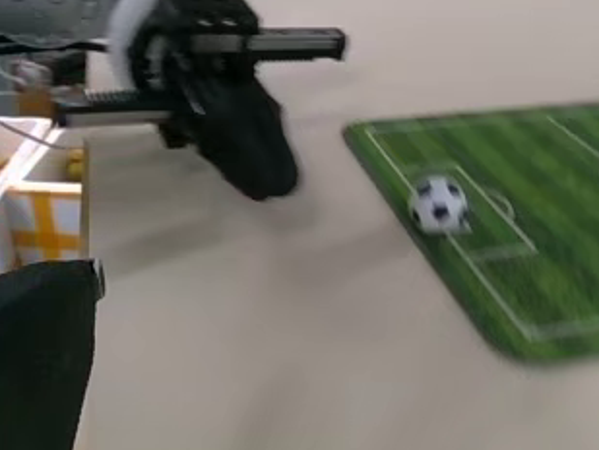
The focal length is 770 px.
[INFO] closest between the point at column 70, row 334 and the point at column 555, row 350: point at column 70, row 334
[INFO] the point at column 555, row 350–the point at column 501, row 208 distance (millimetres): 94
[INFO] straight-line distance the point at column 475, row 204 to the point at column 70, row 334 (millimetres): 255
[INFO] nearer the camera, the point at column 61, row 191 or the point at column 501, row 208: point at column 501, row 208
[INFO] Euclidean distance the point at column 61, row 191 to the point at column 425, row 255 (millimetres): 1213
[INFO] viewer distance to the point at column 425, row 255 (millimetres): 295
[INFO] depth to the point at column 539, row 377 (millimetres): 233
